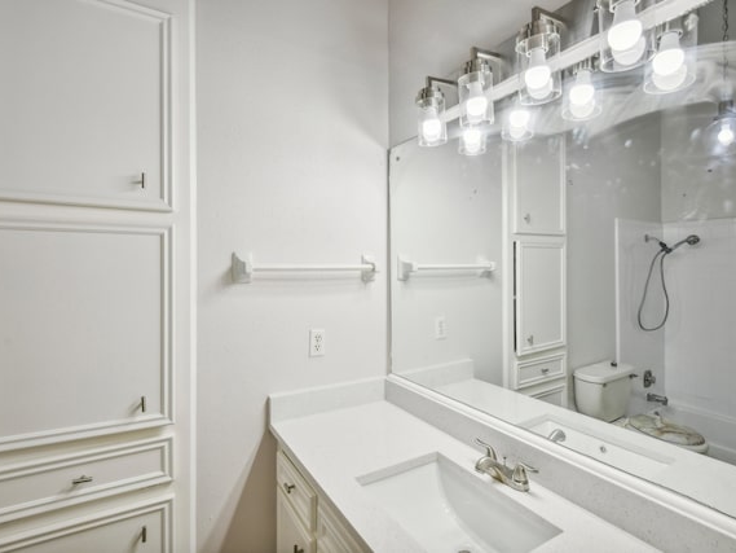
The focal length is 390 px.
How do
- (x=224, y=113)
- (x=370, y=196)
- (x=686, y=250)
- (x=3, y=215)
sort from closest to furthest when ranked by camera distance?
(x=686, y=250) < (x=3, y=215) < (x=224, y=113) < (x=370, y=196)

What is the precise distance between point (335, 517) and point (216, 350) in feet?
2.30

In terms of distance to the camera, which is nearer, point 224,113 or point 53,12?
point 53,12

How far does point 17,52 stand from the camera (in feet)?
3.41

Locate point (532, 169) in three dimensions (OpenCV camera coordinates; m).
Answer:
(0.51, -0.33, 1.23)

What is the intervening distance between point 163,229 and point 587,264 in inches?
49.5

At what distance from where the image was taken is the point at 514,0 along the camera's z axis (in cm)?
121

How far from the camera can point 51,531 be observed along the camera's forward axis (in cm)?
110

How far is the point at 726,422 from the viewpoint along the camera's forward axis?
0.81 meters

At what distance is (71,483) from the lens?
1.12 m

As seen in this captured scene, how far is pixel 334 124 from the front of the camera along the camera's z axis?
163 centimetres

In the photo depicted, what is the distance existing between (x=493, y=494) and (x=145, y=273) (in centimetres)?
118

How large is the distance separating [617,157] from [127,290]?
141 cm

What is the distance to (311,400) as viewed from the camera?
1.55 metres

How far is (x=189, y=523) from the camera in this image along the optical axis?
129 centimetres

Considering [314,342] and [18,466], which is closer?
[18,466]

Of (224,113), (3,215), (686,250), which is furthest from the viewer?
(224,113)

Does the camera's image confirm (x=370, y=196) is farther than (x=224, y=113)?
Yes

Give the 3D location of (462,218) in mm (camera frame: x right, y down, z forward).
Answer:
(365, -225, 1519)

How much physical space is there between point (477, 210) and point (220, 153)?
37.4 inches

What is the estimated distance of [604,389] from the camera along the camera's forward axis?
1018 millimetres

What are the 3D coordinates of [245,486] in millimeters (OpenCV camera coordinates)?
(-456, 777, 1455)

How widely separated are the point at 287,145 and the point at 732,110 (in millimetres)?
1282
